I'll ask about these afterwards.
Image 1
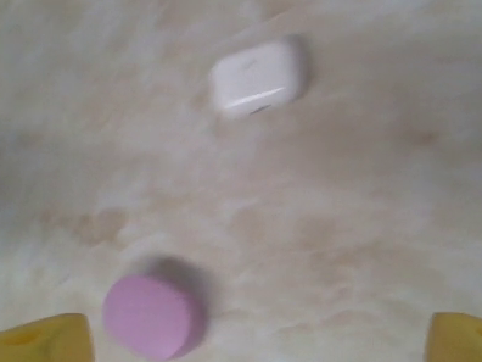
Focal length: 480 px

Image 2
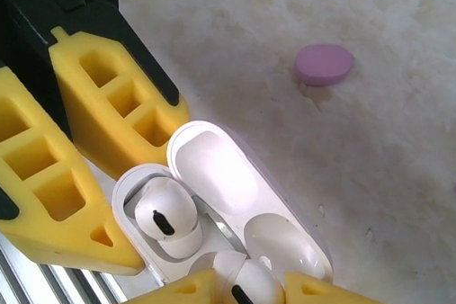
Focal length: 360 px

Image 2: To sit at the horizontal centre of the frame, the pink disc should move left.
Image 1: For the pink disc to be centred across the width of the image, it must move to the right.
